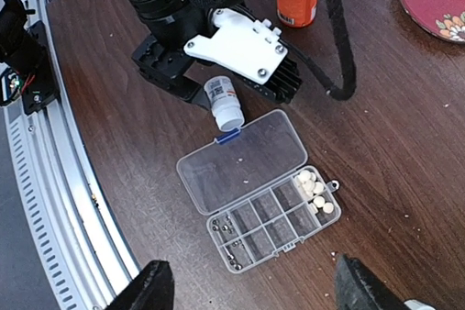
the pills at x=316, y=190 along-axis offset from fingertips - 19 centimeters
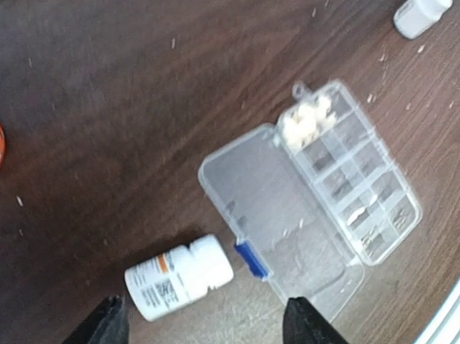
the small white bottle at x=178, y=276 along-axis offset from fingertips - 6 centimeters
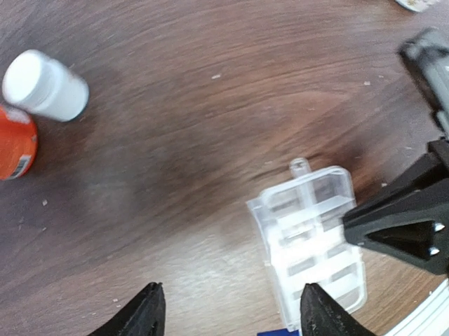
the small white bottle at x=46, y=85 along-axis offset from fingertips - 4 centimeters
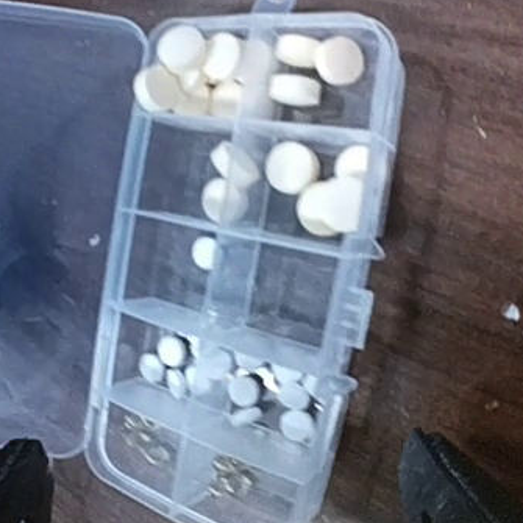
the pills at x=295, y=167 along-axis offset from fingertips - 5 centimeters
